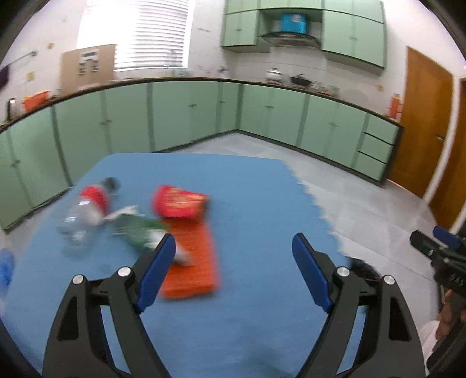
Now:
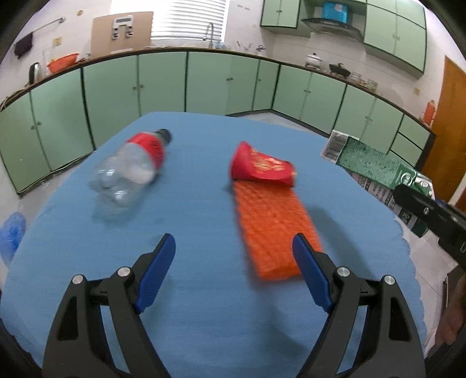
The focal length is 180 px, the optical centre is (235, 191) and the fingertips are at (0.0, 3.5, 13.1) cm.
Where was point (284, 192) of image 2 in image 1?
[196, 225]
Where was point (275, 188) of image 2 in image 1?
[189, 223]
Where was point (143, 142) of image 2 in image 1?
[92, 194]
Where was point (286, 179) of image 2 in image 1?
[186, 217]
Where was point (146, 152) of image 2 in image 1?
[95, 202]
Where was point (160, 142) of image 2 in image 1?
[105, 193]
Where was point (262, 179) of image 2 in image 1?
[174, 217]
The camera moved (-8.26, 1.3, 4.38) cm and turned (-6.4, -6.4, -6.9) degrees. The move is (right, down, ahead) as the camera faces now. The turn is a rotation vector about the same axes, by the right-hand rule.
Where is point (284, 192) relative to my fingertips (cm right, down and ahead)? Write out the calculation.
In image 1: (196, 225)
Lens distortion: small
Corrected for the turn = (196, 225) rotated by (6.4, 6.4, 6.9) degrees = (215, 201)
Shift in x = 215 − 284 = -69 px
Pixels from centre = 215 − 235 = -20 px
Depth = (focal length × move right − pixels from centre × move ahead) ÷ shift = (180 × (-8.26) − (-20) × 4.38) ÷ (-69) = (-1486.8 − (-87.6)) ÷ (-69) = -1399.2 ÷ (-69) = 20.3 cm
Right of the camera ≈ 5.7 cm
Down from the camera ≈ 0.0 cm
From the fingertips = (right, down, depth) − fingertips = (5.7, 0.0, 20.3) − (0.0, 3.5, 13.1) = (5.7, -3.5, 7.2) cm
Between the fingers? no
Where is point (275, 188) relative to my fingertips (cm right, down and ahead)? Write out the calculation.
In image 1: (189, 223)
Lens distortion: small
Corrected for the turn = (189, 223) rotated by (6.4, 6.4, 6.9) degrees = (208, 198)
Shift in x = 208 − 275 = -67 px
Pixels from centre = 208 − 235 = -27 px
Depth = (focal length × move right − pixels from centre × move ahead) ÷ shift = (180 × (-8.26) − (-27) × 4.38) ÷ (-67) = (-1486.8 − (-118.26)) ÷ (-67) = -1368.54 ÷ (-67) = 20.4 cm
Right of the camera ≈ 4.7 cm
Down from the camera ≈ -0.4 cm
From the fingertips = (right, down, depth) − fingertips = (4.7, -0.4, 20.4) − (0.0, 3.5, 13.1) = (4.7, -3.9, 7.3) cm
Between the fingers? no
